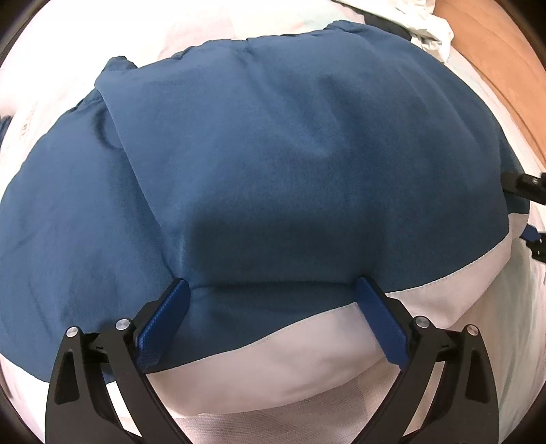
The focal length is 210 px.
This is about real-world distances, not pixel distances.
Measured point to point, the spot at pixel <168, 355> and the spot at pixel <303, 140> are 5 inches apart.
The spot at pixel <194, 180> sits 4 inches from the camera.
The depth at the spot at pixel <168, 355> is 3 inches.
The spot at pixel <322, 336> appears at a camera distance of 4 inches.
